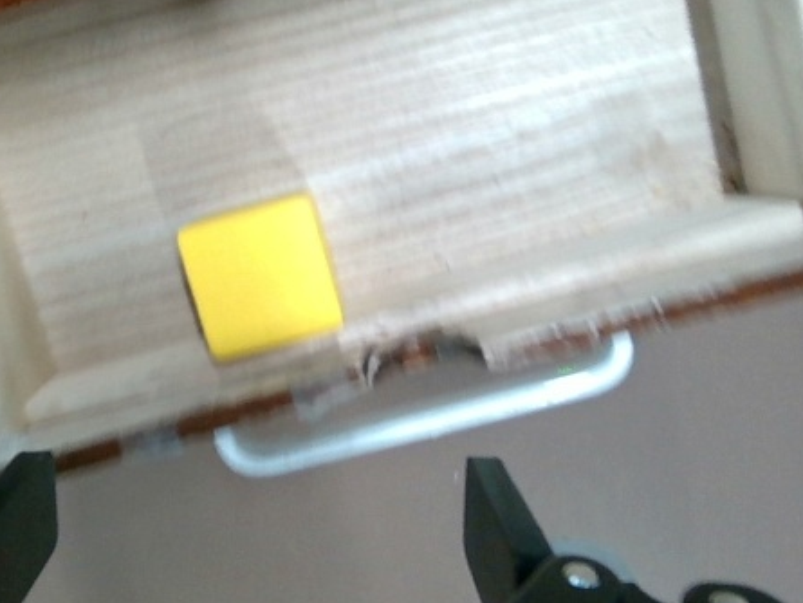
With the camera unmoved, the horizontal direction the block located at (258, 277) must move in to be centred is right.
In image terms, the vertical direction the block located at (258, 277) must move to reach the drawer located at (489, 129) is up.
Which way the drawer located at (489, 129) moves to reach the block located at (258, 277), left or right in the image: left.
To place the handle located at (426, 407) at the block located at (258, 277), the robot would have to move it horizontally to the left in the image.
the on-screen vertical direction for getting the drawer located at (489, 129) to the handle located at (426, 407) is down
